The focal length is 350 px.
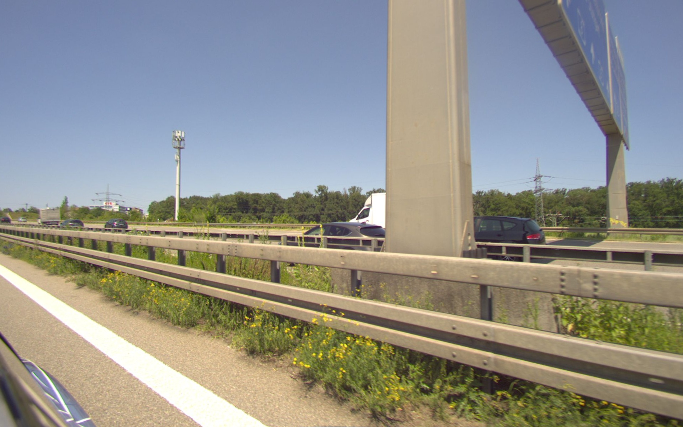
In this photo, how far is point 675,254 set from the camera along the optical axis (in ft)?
13.8

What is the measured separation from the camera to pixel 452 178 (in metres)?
4.22

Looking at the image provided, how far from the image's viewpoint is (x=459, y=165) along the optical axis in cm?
416

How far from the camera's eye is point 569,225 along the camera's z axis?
22.5m

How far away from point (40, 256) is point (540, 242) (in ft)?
46.9

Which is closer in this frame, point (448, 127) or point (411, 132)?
point (448, 127)

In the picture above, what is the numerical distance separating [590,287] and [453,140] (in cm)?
235

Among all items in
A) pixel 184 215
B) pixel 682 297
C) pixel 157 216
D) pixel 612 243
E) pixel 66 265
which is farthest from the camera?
pixel 157 216

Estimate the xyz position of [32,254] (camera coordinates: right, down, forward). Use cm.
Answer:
(-1070, 146, 1250)

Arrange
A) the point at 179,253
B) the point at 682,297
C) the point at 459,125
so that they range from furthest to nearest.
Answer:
the point at 179,253, the point at 459,125, the point at 682,297

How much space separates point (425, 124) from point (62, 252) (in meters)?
11.1

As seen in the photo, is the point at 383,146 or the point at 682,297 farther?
the point at 383,146

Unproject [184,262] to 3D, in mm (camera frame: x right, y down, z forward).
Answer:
(-4322, 1381, 10118)

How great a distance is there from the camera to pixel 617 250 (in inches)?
178

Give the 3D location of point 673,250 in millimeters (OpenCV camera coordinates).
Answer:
(3987, 437, 4190)

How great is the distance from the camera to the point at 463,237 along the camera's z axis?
4.11 metres

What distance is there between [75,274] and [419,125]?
9.47 metres

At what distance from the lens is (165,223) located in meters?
59.3

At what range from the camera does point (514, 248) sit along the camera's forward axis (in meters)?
11.2

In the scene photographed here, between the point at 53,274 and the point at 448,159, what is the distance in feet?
34.3

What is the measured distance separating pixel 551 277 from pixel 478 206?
1985cm

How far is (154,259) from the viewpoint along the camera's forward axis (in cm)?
973

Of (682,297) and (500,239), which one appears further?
(500,239)
